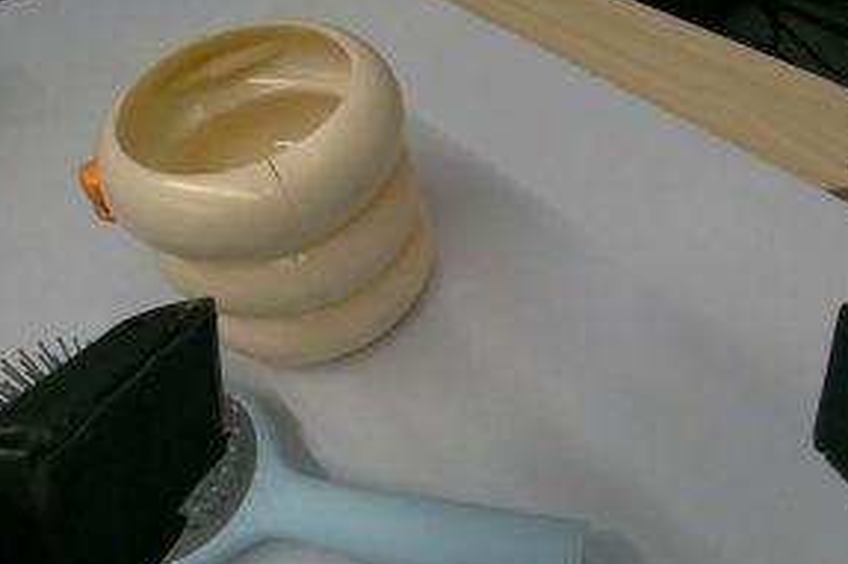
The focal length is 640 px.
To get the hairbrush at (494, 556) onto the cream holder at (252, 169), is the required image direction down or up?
up

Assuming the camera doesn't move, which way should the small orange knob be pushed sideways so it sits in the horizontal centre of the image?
right

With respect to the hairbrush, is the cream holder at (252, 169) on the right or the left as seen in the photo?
left

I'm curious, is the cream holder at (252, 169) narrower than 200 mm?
yes

